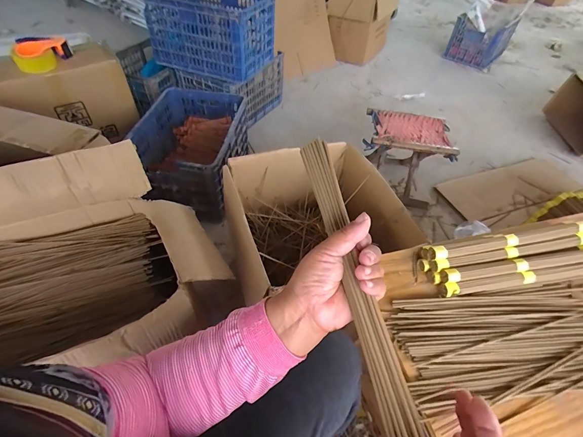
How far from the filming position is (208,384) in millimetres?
285

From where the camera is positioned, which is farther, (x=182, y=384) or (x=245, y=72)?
(x=245, y=72)

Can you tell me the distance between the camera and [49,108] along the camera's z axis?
1152mm

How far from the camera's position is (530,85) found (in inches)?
78.09

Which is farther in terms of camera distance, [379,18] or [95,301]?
[379,18]

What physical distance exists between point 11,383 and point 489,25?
2933 millimetres

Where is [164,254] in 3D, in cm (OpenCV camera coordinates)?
(-28.4, 8.0, 68.6)

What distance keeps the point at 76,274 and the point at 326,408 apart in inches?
21.86

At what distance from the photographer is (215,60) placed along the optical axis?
1274mm

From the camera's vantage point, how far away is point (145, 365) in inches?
11.95

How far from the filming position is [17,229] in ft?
2.146

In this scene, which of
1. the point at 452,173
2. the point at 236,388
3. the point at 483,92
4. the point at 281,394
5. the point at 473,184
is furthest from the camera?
the point at 483,92

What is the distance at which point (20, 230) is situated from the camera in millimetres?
658

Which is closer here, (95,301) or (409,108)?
(95,301)

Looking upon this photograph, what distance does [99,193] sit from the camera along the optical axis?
67.7cm

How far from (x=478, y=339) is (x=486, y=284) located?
0.104 m

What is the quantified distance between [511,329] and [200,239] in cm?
58.9

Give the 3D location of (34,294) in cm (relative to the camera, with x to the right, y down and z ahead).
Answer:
(-50.2, 14.8, 60.1)

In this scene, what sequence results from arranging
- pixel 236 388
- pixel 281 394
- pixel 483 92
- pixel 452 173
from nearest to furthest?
pixel 236 388 → pixel 281 394 → pixel 452 173 → pixel 483 92

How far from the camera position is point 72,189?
65.5 cm

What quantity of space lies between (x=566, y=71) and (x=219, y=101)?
2.361 meters

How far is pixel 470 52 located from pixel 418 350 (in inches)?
94.54

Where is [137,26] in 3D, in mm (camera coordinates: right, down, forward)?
(-933, -1160, 1862)
